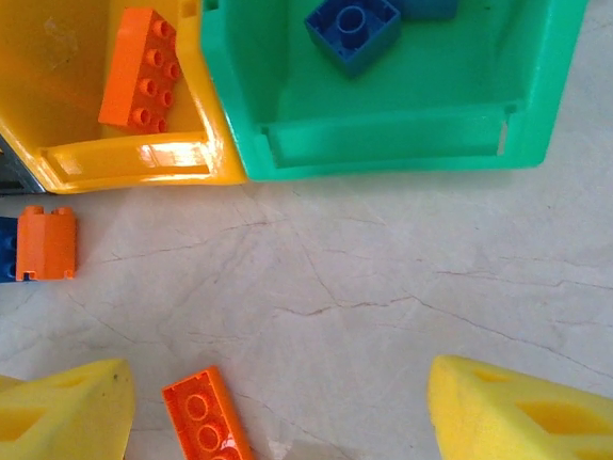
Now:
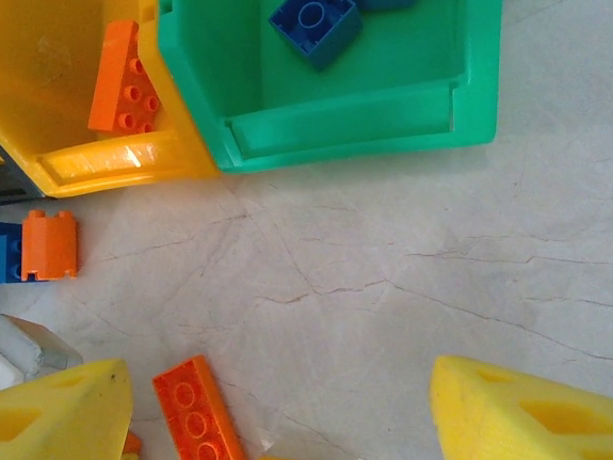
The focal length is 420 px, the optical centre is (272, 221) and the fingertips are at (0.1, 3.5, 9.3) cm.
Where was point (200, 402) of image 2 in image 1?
[213, 414]
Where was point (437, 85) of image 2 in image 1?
[492, 108]
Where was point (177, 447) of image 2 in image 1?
out of view
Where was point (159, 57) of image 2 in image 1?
[199, 56]
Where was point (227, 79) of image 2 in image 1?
[262, 82]
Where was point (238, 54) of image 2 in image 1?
[271, 56]
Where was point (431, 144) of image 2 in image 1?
[475, 166]
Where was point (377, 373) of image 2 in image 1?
[400, 389]
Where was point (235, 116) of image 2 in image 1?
[271, 123]
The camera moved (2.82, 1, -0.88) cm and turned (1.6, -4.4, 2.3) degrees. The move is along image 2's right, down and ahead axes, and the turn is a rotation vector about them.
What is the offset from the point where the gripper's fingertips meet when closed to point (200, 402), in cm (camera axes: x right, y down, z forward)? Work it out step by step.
In image 1: (213, 414)
Lens distortion: small
Corrected for the turn = (213, 414) rotated by (-1.6, 4.4, -2.3) degrees = (253, 429)
Parallax in x = 253 - 200 = 53 px
Pixels from centre = 253 - 272 = -19 px
Depth = (focal length · move right - pixels from centre · move ahead) / parallax = (420 · 2.82 - (-19) · (-0.88)) / 53 = (1184.4 - 16.72) / 53 = 1167.68 / 53 = 22.0 cm
Right of the camera = (x - centre x) · depth / focal length = (200 - 272) · 22.0 / 420 = -3.8 cm
Down from the camera = (y - centre y) · depth / focal length = (402 - 221) · 22.0 / 420 = 9.5 cm
Offset = (right, down, depth) - fingertips = (-3.8, 9.5, 22.0) - (0.1, 3.5, 9.3) = (-3.9, 6.0, 12.7) cm
Would closing now pinch that exact spot? no
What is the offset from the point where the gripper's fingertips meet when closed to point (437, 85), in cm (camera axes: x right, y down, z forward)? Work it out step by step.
In image 1: (492, 108)
Lens distortion: small
Corrected for the turn = (492, 108) rotated by (-1.6, 4.4, -2.3) degrees = (528, 106)
Parallax in x = 528 - 437 = 91 px
Pixels from centre = 528 - 272 = 256 px
Depth = (focal length · move right - pixels from centre · move ahead) / parallax = (420 · 2.82 - 256 · (-0.88)) / 91 = (1184.4 - (-225.28)) / 91 = 1409.68 / 91 = 15.5 cm
Right of the camera = (x - centre x) · depth / focal length = (437 - 272) · 15.5 / 420 = 6.1 cm
Down from the camera = (y - centre y) · depth / focal length = (85 - 221) · 15.5 / 420 = -5.0 cm
Offset = (right, down, depth) - fingertips = (6.1, -5.0, 15.5) - (0.1, 3.5, 9.3) = (6.0, -8.5, 6.2) cm
Would closing now pinch that exact spot? no
